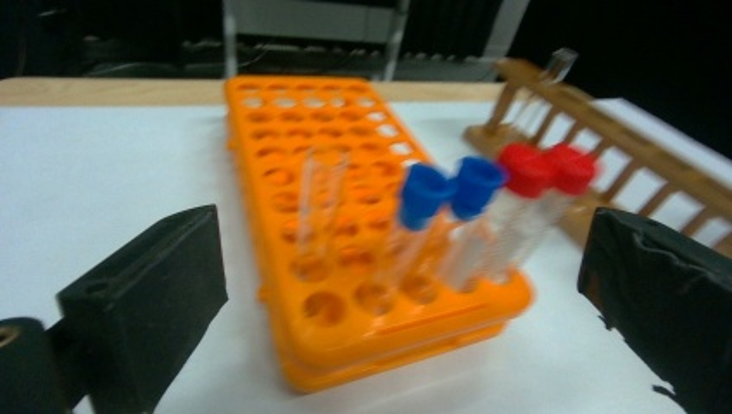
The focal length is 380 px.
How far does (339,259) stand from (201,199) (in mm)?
131

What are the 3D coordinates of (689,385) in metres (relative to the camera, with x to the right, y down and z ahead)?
(0.056, 0.031, 0.064)

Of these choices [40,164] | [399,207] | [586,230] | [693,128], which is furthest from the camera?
[693,128]

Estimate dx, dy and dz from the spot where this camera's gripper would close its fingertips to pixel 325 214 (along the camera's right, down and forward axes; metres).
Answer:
(-0.025, -0.005, 0.033)

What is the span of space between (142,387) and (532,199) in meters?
0.126

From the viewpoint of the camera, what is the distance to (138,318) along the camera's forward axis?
0.061 meters

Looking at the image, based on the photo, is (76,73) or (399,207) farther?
(76,73)

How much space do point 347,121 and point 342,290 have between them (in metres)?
0.151

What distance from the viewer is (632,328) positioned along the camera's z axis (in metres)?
0.075

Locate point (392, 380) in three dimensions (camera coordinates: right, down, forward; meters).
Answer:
(0.013, 0.087, 0.188)

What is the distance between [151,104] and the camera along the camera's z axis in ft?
1.200

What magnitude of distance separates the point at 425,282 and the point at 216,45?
2226 mm

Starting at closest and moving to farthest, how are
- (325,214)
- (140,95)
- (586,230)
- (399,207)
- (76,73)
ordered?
(399,207) < (325,214) < (586,230) < (140,95) < (76,73)

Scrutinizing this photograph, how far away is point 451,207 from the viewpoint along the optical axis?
0.133m

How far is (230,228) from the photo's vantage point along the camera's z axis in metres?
0.242

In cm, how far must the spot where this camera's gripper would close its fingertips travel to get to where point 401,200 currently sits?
1.4

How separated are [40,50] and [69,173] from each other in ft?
4.055

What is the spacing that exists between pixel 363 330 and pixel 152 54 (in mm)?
1752

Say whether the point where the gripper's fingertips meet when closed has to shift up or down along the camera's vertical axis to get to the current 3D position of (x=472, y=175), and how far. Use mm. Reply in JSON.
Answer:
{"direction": "up", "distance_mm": 18}

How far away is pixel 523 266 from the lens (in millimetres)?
269

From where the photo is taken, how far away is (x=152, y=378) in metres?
0.065

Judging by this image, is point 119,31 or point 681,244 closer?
point 681,244

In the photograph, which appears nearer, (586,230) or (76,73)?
(586,230)

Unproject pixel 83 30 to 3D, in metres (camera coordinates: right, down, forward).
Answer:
(-1.241, -0.781, 1.634)

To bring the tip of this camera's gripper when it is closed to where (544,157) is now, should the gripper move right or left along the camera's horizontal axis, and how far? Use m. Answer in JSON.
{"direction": "right", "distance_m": 0.057}

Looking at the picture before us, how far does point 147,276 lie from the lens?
0.062 meters

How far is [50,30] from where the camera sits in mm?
1273
